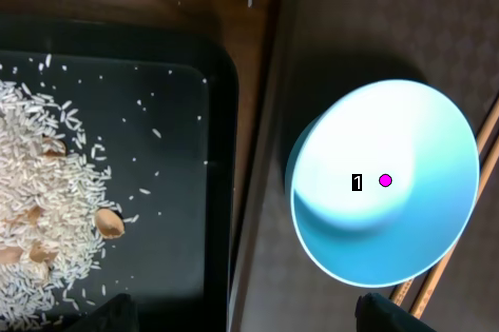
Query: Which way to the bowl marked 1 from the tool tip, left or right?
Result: Right
